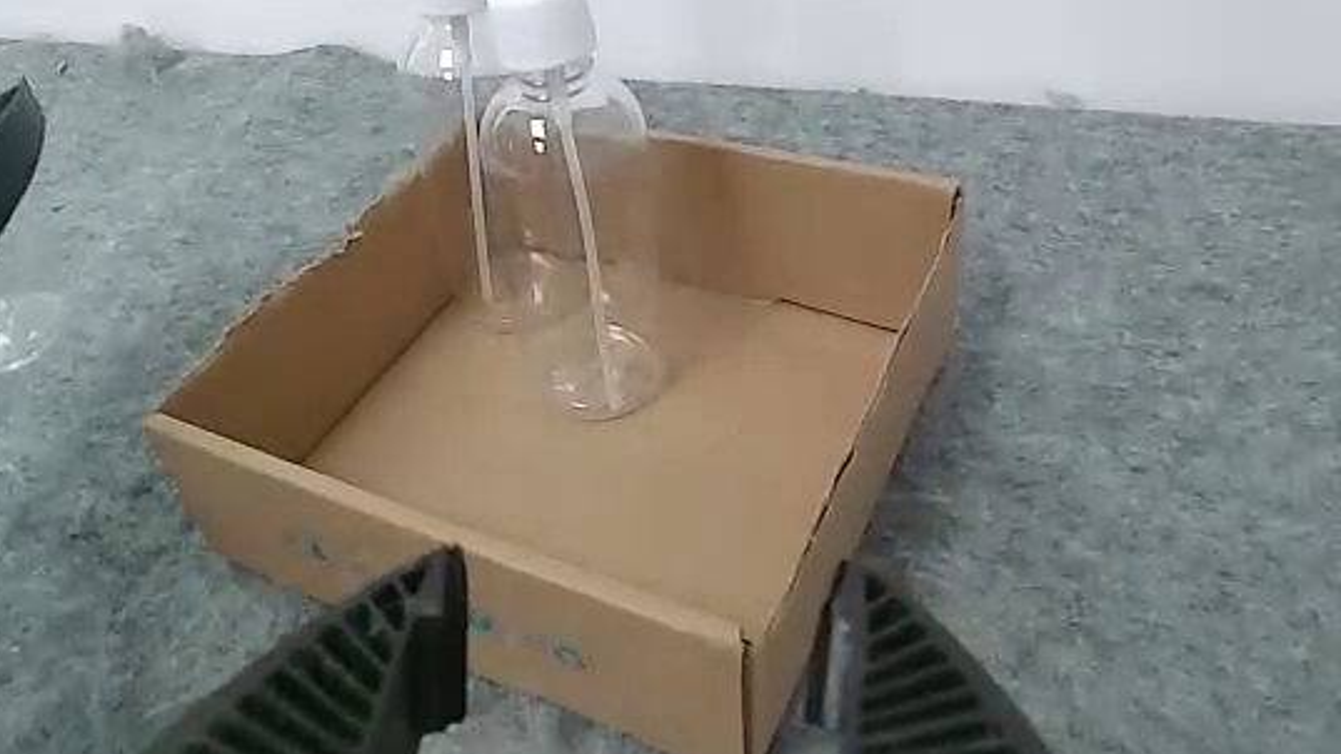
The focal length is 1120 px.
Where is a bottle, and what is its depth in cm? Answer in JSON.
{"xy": [568, 156], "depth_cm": 34.7}
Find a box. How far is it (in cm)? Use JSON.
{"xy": [655, 553], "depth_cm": 36.4}
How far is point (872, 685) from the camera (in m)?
0.106
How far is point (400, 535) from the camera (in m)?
0.293
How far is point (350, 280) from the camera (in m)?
0.404
